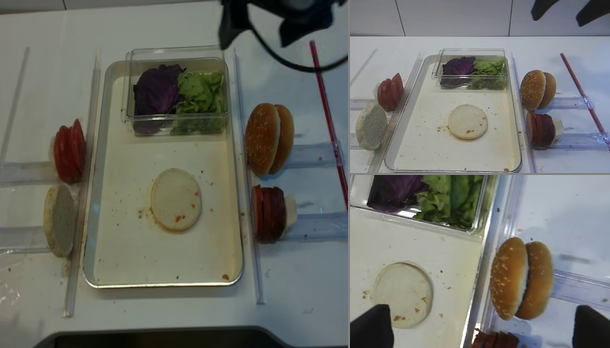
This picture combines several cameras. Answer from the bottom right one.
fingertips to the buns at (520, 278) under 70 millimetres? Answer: no
